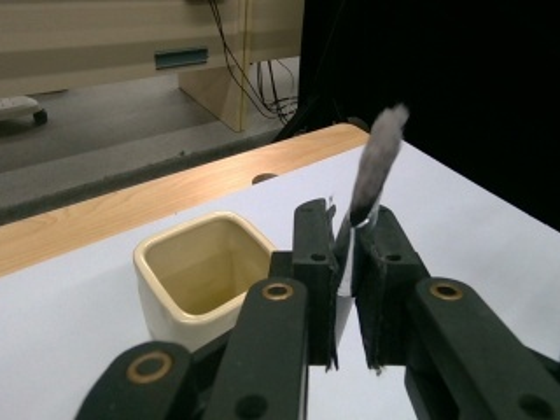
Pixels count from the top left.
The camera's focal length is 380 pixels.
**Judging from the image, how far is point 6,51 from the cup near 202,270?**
122.5 centimeters

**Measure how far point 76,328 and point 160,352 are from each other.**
30.5 centimeters

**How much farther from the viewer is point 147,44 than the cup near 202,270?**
106.3 centimeters

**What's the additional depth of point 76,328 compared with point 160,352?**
25.7 centimeters

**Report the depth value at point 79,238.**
41.4 centimeters

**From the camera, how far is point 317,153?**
60.3 centimeters

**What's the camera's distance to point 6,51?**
113.6 centimeters

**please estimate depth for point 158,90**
209.8 centimeters

